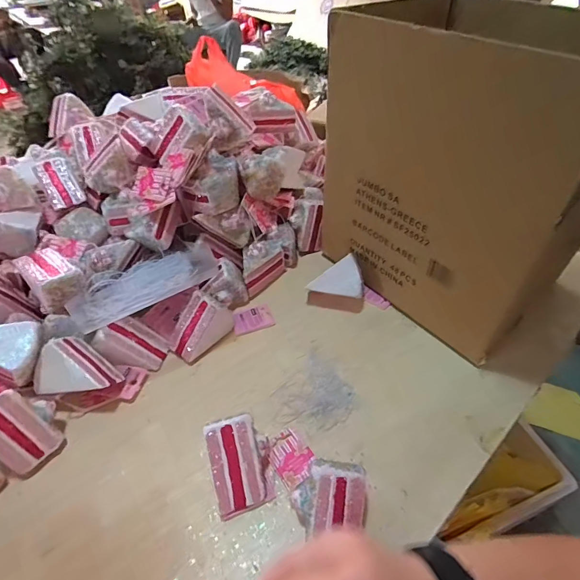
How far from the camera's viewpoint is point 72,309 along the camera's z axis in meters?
0.50

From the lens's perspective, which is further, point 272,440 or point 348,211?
point 348,211

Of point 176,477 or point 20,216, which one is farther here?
point 20,216

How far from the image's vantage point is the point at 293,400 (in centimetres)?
48.0

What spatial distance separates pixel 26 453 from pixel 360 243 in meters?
0.49

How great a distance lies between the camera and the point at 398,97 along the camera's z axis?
46.6cm

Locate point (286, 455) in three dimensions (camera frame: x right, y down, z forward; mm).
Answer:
(-3, 187, 423)

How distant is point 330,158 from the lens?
58.3 centimetres

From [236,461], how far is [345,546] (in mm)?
185

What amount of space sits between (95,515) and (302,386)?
0.26 meters

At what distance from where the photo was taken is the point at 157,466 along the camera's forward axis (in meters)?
0.42

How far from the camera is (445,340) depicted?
1.768ft

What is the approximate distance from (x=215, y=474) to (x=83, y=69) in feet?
8.78

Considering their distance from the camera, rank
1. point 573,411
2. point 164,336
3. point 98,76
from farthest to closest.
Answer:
point 98,76
point 573,411
point 164,336

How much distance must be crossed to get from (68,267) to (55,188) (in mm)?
198

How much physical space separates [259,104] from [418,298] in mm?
478

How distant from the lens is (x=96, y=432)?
0.46 m

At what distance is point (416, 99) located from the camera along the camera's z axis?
0.45m

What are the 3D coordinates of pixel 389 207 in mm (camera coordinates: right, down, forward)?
(134, -111, 499)

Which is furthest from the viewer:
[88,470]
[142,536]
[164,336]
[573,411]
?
[573,411]

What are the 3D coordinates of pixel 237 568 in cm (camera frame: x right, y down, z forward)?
(-4.9, 26.2, 35.2)

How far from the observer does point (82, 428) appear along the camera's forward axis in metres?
0.46

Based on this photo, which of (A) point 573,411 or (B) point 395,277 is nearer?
(B) point 395,277
